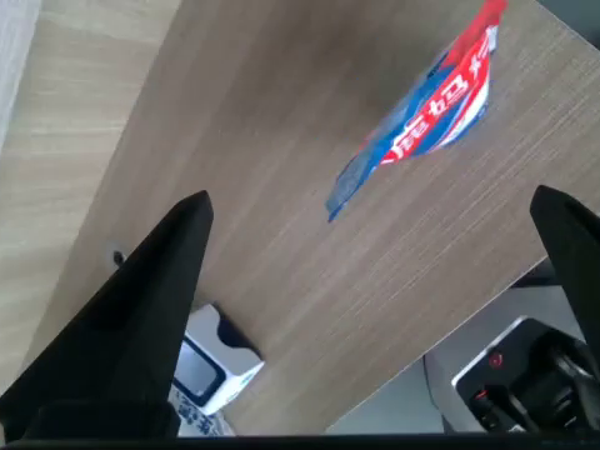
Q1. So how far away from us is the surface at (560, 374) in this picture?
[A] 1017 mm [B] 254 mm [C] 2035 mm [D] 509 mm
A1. A

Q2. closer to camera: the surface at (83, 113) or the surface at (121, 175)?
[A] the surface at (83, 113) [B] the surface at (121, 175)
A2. A

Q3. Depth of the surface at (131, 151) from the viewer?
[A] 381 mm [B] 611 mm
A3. B

